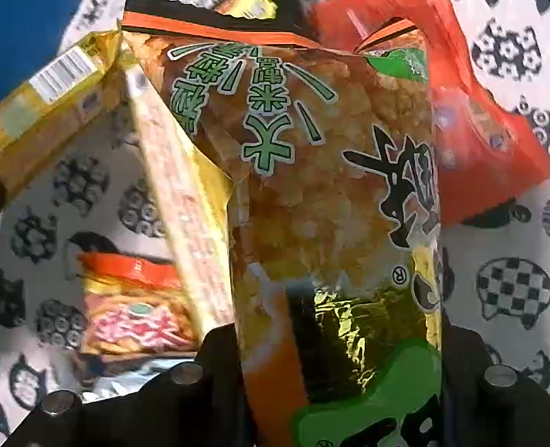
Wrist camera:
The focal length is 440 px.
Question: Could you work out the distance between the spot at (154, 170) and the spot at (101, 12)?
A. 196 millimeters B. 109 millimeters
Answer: A

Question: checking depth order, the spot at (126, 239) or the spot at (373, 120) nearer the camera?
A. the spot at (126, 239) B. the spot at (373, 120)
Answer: B

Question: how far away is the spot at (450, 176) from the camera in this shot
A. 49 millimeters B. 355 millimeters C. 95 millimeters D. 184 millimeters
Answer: D

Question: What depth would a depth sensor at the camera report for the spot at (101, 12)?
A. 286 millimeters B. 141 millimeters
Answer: A

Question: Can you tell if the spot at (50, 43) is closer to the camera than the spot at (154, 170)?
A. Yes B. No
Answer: B

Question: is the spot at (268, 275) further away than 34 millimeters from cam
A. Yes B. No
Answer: A

